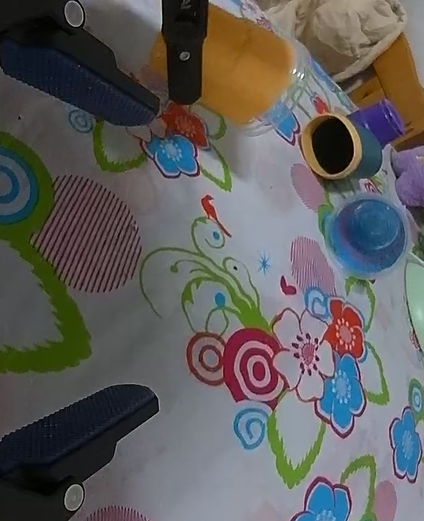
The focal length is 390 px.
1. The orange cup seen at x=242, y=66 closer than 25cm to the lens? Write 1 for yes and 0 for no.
1
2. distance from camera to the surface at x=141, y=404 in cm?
10.5cm.
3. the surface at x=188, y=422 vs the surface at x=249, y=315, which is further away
The surface at x=249, y=315.
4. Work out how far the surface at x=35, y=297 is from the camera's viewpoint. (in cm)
15.1cm.
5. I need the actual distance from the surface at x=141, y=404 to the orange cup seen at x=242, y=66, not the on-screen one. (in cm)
17.5cm.
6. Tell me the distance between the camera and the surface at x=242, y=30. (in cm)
19.0cm.
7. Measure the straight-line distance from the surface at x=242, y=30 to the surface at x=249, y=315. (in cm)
17.0cm.
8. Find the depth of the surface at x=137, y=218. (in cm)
20.2cm.
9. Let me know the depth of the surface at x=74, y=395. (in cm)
14.7cm.
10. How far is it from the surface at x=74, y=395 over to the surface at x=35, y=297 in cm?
4.3cm.
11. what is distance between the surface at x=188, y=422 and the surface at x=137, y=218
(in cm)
10.7cm.
